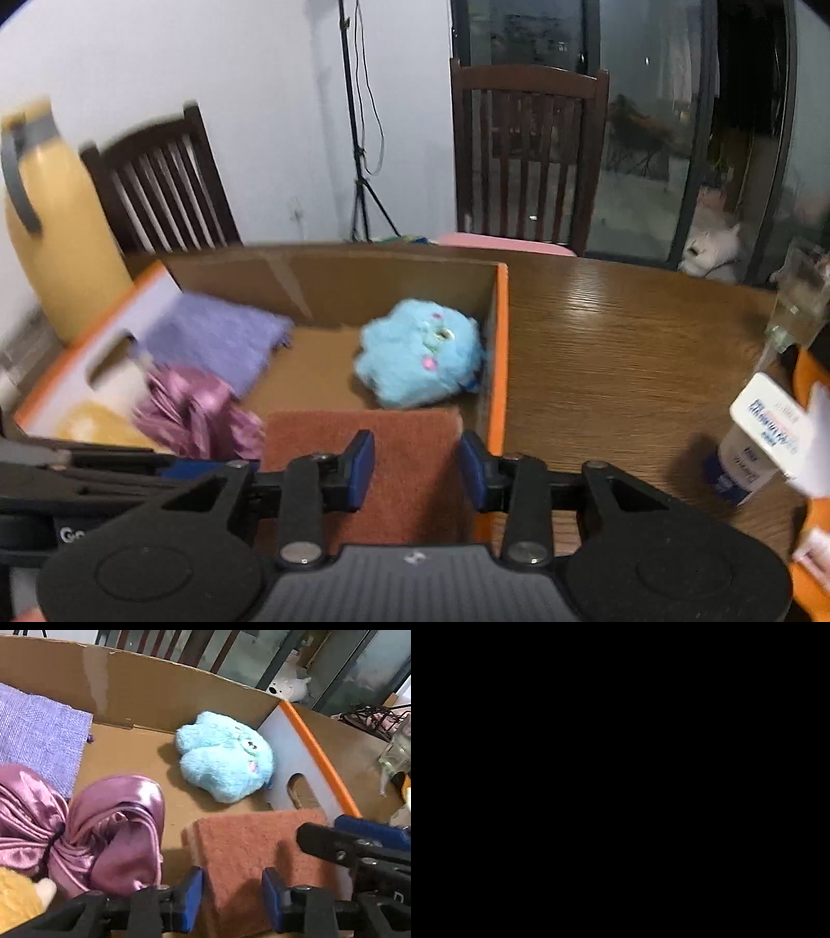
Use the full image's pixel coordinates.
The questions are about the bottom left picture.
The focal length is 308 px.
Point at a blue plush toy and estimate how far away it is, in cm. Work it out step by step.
Pixel: (225, 761)
Edges: (179, 728), (264, 786)
Span in pixels = sqrt((264 - 179)^2 + (786 - 728)^2) = 103 px
True span: about 8.8 cm
Depth = focal length * true span / span in pixels = 308 * 8.8 / 103 = 26.3 cm
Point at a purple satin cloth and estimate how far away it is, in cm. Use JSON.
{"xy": [71, 829], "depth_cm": 13.0}
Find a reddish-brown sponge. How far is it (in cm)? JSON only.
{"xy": [256, 853], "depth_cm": 16.2}
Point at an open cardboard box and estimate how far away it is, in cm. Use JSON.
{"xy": [153, 677], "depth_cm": 24.2}
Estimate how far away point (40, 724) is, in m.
0.18
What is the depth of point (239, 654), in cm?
194.9
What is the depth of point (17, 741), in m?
0.16
